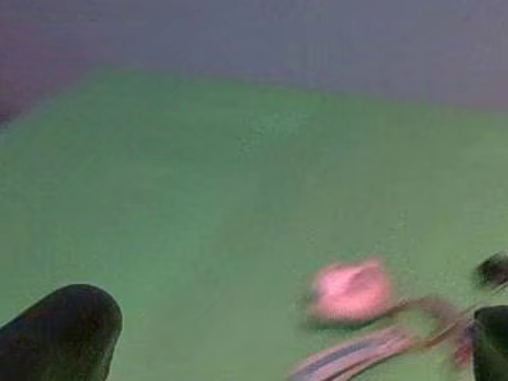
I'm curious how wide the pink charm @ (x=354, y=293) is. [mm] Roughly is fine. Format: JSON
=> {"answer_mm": 38}
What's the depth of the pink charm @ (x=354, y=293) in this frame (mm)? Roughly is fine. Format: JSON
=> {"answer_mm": 285}
